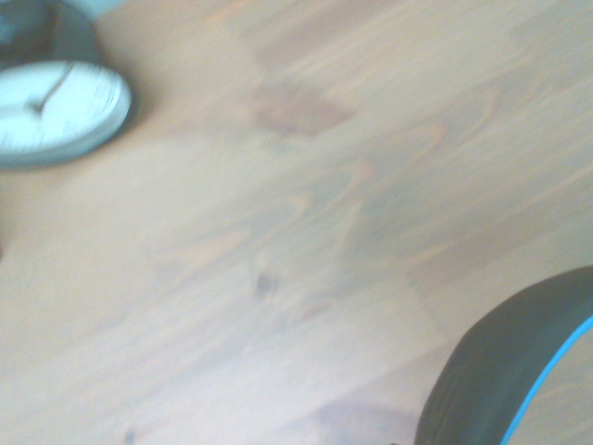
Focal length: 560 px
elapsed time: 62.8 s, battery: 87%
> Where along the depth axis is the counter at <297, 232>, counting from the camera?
About 31.5 cm.
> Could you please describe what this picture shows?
A slightly blurry view of a light wooden surface with a round analog clock at the upper left and a curved black object with a blue edge at the lower right.
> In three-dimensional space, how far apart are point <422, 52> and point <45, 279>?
About 25.4 cm.
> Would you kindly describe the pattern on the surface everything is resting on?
It has a wood grain pattern with wavy lines and a few darker knots.
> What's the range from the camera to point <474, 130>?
About 31.6 cm.
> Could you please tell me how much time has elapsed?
62.8 s
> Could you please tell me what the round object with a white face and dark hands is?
An analog clock
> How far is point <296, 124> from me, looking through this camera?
About 32.8 cm.
